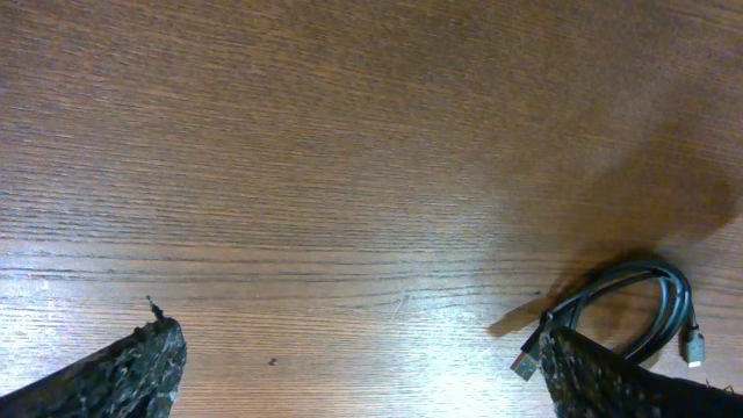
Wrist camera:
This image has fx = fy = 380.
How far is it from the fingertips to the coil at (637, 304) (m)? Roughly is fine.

0.23 m

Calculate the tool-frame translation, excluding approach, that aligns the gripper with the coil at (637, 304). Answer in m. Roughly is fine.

right by 0.17 m, down by 0.09 m

